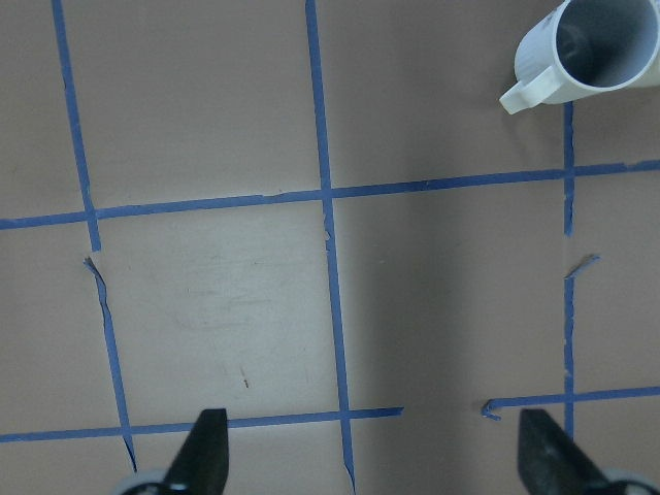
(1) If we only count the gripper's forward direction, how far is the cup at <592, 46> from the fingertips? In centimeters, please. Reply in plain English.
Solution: To be level with the cup at <592, 46>, the gripper must still advance 31.4 cm.
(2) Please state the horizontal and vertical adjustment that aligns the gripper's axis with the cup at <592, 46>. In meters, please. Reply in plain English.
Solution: To center the cup at <592, 46> on the tool axis, the gripper moves 0.228 m right and 0.213 m up.
